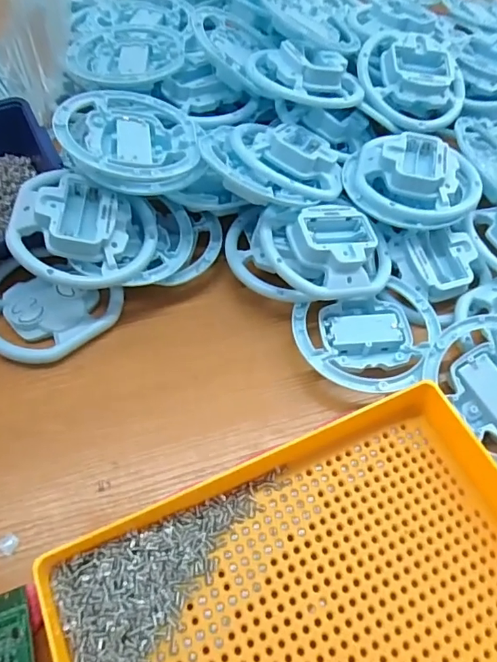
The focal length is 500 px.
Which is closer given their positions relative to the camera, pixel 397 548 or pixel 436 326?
pixel 397 548

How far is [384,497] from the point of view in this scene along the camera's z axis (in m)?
0.294

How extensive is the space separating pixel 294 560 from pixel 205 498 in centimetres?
5.9

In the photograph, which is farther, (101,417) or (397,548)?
(101,417)

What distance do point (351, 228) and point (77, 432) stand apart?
0.812ft

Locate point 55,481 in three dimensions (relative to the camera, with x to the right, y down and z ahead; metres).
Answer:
(-0.121, 0.094, 0.314)

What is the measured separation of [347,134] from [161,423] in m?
0.301

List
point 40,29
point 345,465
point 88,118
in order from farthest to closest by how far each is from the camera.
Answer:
point 40,29, point 88,118, point 345,465

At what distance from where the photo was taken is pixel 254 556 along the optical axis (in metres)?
0.274

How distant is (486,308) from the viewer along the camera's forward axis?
1.264 ft

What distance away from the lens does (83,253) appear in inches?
13.60

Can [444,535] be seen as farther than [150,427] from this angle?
No

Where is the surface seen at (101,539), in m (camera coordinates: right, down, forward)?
(-0.077, 0.109, 0.262)

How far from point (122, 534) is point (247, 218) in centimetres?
25.6

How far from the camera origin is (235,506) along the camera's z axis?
11.27 inches

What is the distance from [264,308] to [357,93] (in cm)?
20.8

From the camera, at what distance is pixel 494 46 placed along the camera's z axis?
1.650 ft

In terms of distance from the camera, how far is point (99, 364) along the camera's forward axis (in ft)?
1.180

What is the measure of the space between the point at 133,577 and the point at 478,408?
242 millimetres

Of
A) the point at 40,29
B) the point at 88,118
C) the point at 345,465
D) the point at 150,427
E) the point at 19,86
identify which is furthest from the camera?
the point at 40,29

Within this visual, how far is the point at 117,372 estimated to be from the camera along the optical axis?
1.168ft

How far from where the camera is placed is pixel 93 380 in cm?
35.3

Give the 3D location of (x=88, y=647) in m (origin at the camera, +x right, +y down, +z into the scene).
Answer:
(-0.077, 0.152, 0.240)
